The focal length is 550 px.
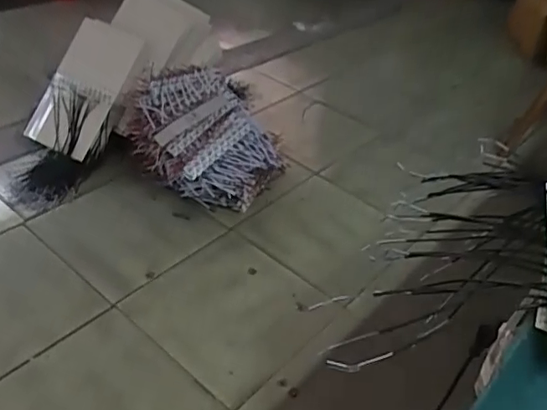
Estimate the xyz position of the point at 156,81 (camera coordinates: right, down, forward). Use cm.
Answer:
(-37.3, -39.3, 175.8)

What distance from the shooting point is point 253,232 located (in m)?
1.598

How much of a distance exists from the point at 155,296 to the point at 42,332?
276mm

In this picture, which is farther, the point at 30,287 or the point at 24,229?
the point at 24,229

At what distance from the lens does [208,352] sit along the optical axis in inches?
50.08

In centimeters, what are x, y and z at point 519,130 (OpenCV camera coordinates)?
(80.5, -24.5, 180.8)

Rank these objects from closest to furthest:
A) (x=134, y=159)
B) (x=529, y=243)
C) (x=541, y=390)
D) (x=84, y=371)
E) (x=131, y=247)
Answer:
(x=541, y=390)
(x=529, y=243)
(x=84, y=371)
(x=131, y=247)
(x=134, y=159)

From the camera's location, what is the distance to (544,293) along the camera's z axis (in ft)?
1.548

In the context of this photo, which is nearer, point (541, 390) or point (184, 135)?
point (541, 390)

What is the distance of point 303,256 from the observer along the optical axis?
1.571 meters

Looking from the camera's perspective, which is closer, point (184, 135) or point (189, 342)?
point (189, 342)

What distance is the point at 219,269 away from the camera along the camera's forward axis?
1499mm

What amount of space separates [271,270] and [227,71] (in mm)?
1359

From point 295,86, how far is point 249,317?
113.6cm

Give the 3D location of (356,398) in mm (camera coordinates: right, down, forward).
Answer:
(169, 395, 1125)

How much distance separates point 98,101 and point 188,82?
365 millimetres

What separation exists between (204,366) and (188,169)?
61.4 centimetres

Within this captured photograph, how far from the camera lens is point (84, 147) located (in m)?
1.902

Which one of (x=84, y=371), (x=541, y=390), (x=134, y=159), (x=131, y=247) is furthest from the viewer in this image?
(x=134, y=159)

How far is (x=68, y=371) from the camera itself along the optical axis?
1.231 meters

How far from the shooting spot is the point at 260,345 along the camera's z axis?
4.237 feet

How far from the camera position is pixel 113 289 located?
4.634 feet

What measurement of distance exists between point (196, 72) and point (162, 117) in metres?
0.249
